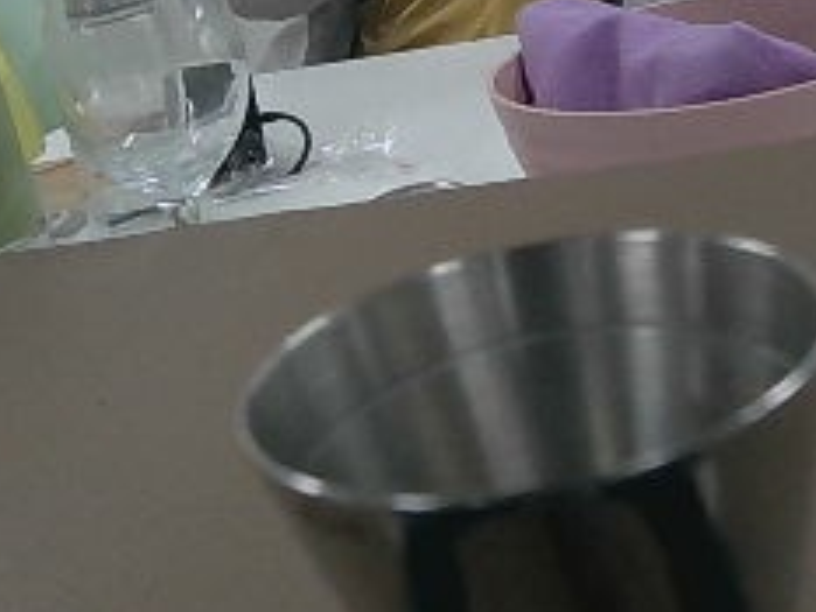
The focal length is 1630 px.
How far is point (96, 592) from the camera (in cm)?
33.6
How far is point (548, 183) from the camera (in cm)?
54.1
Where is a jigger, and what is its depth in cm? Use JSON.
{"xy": [642, 400], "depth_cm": 15.0}
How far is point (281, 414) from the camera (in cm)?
13.5
